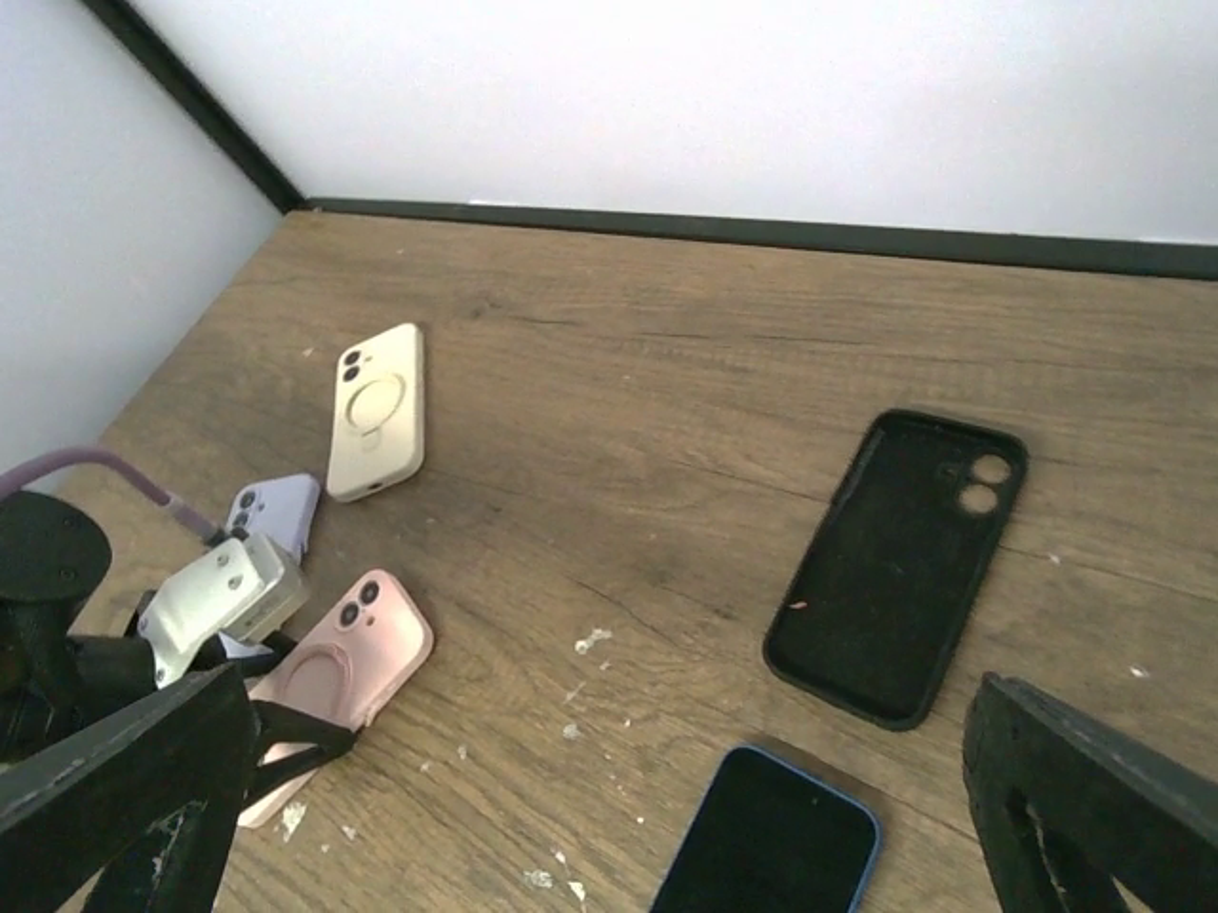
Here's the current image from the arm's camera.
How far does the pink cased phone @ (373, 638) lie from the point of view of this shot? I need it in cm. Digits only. 43.8
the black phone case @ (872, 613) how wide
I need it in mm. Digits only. 76
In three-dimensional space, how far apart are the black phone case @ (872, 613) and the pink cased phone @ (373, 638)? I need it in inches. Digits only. 11.0
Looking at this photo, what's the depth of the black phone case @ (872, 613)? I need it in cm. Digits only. 34.0
